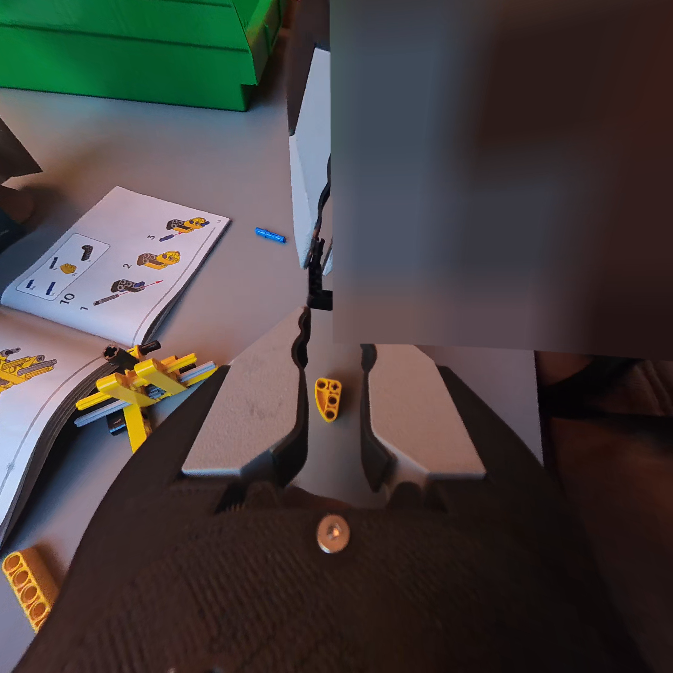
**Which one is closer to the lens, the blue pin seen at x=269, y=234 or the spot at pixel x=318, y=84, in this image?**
the spot at pixel x=318, y=84

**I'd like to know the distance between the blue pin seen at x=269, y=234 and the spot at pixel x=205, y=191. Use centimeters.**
7.8 cm

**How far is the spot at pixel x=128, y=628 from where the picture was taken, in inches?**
1.6 in

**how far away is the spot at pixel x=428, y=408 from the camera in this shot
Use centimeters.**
7.9 cm

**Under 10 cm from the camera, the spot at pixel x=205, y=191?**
no

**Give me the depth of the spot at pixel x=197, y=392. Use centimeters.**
8.4 cm

